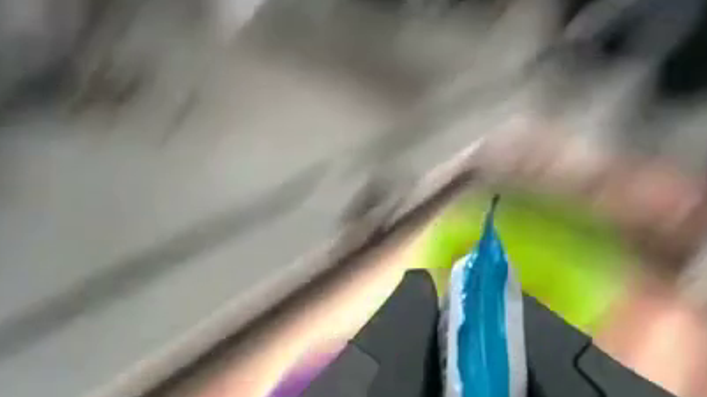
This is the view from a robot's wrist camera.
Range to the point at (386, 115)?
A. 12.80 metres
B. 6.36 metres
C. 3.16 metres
C
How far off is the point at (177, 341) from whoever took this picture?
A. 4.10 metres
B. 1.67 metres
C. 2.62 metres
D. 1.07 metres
B
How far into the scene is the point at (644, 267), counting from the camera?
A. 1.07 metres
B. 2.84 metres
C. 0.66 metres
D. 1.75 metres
C
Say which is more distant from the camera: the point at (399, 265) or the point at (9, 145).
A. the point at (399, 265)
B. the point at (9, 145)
B
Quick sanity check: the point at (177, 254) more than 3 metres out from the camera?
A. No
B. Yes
A
